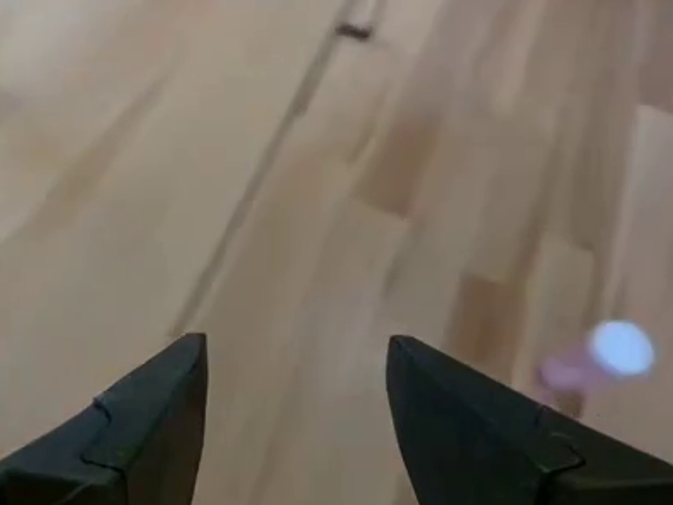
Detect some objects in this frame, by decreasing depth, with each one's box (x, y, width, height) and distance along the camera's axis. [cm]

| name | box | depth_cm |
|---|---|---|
| white plastic cap | [588, 321, 66, 55] | 26.5 |
| pink plastic object | [539, 321, 115, 70] | 26.5 |

